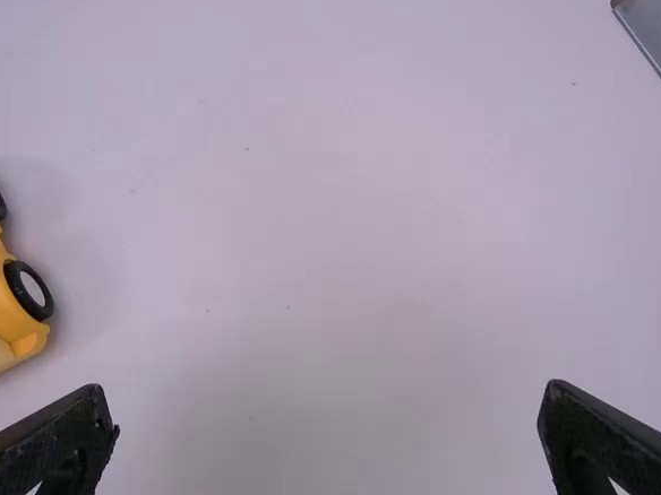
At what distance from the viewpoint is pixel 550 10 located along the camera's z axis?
0.913 feet

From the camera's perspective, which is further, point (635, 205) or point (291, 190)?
point (635, 205)

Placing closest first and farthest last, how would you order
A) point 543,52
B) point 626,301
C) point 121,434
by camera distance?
point 121,434 → point 626,301 → point 543,52

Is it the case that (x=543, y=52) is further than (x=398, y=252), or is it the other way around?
(x=543, y=52)

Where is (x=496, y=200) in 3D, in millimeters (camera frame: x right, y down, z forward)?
(88, -25, 237)

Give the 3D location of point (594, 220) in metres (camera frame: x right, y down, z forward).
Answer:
(0.146, -0.015, 0.245)

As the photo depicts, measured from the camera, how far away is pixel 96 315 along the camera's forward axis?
0.190 meters

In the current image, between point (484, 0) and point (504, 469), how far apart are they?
263 millimetres

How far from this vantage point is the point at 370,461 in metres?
0.195

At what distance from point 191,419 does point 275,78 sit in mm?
172

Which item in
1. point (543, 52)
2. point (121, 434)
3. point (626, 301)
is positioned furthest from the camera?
point (543, 52)

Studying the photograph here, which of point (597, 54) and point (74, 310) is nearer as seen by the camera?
point (74, 310)

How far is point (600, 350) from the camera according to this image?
8.93 inches

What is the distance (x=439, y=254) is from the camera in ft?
0.736

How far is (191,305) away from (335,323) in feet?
0.216

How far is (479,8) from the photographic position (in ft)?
0.882

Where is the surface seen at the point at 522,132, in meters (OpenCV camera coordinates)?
(0.108, -0.065, 0.251)

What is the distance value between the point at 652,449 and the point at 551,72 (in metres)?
0.257

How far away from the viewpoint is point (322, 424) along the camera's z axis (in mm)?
195

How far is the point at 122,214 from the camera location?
20.3 cm

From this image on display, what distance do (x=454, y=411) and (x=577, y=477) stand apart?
129 millimetres

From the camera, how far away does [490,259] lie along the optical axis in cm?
22.8

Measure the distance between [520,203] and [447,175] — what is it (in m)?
0.043
